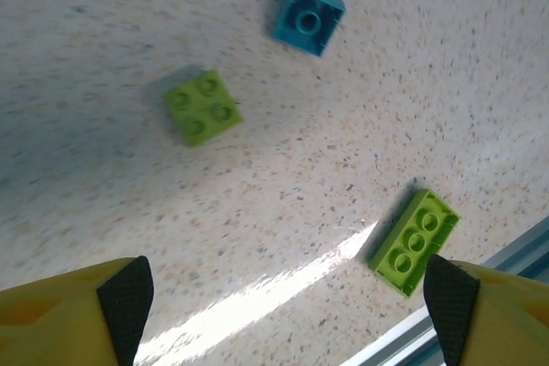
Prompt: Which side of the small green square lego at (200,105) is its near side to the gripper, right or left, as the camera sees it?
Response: right

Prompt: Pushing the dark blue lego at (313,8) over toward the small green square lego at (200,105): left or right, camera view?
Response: left

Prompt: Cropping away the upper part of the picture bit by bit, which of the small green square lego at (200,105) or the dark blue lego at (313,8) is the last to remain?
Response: the small green square lego

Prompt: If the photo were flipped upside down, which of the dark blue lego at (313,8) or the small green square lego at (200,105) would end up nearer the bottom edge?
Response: the dark blue lego

